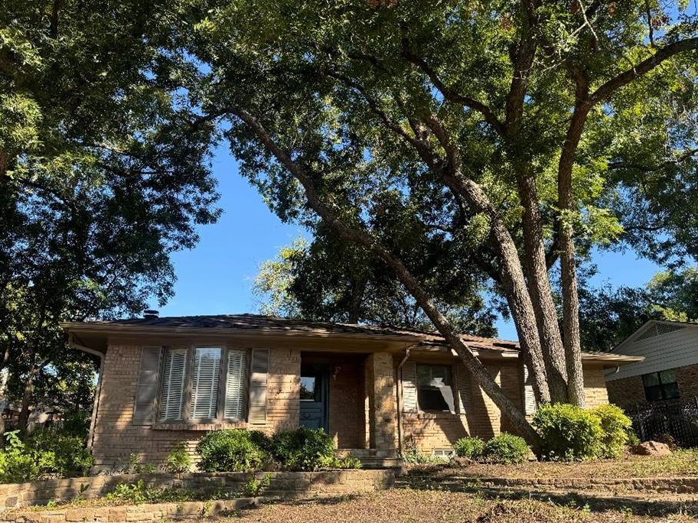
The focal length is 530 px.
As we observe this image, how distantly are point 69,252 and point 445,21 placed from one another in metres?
12.7

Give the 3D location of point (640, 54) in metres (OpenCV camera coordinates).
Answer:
(6.11, -4.33, 11.04)

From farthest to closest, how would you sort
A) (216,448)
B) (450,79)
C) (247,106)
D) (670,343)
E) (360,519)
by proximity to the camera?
(670,343) → (247,106) → (450,79) → (216,448) → (360,519)

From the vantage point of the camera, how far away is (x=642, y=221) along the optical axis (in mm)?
22625

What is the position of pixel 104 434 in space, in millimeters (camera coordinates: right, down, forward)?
(-4986, 3534, 10925)

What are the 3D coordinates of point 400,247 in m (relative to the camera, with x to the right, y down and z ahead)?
(1.85, -0.51, 19.02)

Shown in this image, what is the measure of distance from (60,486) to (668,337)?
1953cm

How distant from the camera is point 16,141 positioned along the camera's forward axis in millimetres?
9508

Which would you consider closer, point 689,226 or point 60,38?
point 60,38

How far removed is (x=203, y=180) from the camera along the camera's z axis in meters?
17.5

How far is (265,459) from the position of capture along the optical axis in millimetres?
10262

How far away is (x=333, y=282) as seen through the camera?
22253 mm

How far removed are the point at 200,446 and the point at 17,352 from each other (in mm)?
9936

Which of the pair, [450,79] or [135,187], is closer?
[450,79]

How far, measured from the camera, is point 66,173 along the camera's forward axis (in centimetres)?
1043

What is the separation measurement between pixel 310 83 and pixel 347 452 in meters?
8.77

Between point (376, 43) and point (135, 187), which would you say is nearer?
point (376, 43)

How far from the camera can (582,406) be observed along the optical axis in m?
10.7

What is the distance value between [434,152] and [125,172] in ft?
31.0

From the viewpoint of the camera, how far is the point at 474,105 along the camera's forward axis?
12.3 m

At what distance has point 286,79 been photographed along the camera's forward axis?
527 inches

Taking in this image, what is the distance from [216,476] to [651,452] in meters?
9.36

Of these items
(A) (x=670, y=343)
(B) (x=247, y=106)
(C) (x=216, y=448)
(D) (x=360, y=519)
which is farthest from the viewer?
(A) (x=670, y=343)
